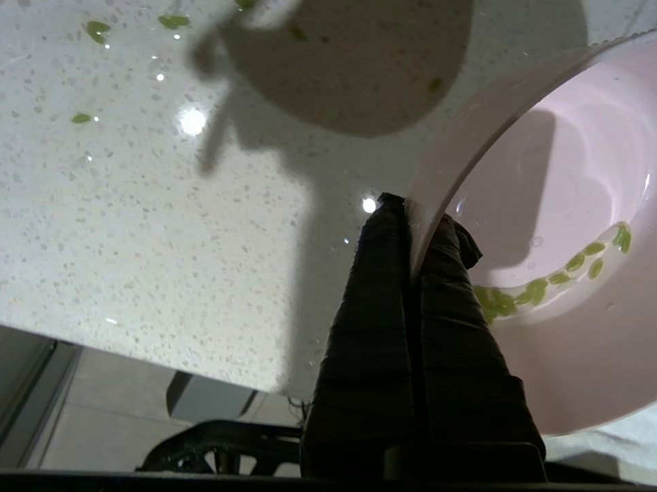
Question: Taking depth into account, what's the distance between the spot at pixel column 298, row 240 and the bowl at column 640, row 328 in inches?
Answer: around 7.3 in

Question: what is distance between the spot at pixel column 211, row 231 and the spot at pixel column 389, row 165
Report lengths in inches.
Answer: around 4.4 in

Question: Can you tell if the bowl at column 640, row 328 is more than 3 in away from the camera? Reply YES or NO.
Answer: YES

